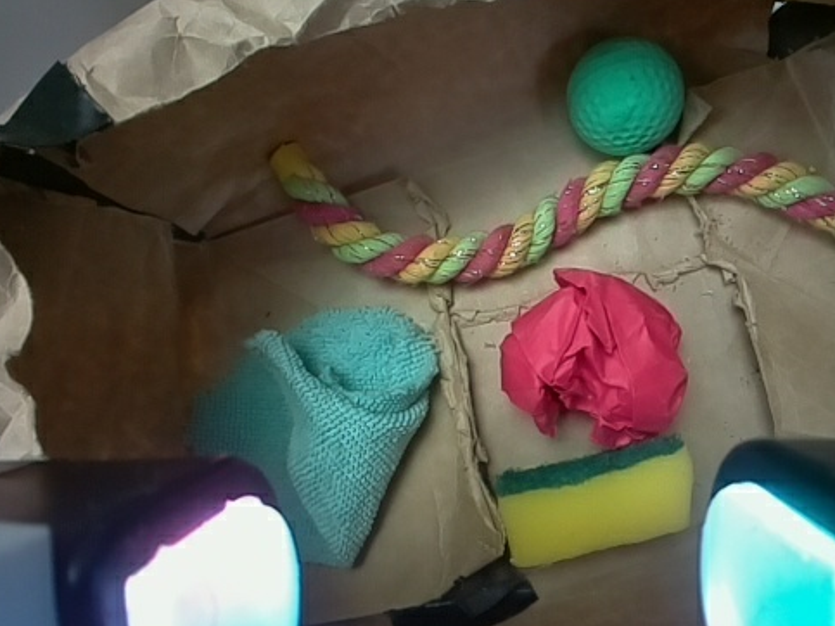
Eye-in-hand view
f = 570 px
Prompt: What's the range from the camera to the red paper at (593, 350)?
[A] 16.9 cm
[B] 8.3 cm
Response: [A]

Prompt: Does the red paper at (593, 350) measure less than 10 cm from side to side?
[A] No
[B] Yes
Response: [B]

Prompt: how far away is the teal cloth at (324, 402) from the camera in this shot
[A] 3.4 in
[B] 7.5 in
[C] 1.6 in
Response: [B]

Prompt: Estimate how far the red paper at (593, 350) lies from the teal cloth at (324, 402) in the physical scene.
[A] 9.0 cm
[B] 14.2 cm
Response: [A]

